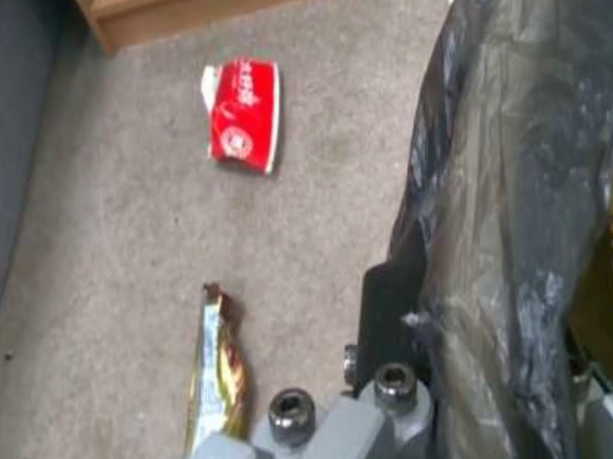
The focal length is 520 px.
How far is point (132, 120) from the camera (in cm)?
81.4
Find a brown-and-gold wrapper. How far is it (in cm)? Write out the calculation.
Location: (220, 368)
Edge pixels: (196, 369), (247, 372)
Apparent size = sqrt((247 - 196)^2 + (372 - 369)^2) = 51 px
Physical size ≈ 5.7 cm
Depth = focal length * physical size / apparent size = 520 * 5.7 / 51 = 58.1 cm
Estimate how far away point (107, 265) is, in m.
0.691
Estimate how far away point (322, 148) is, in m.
0.718
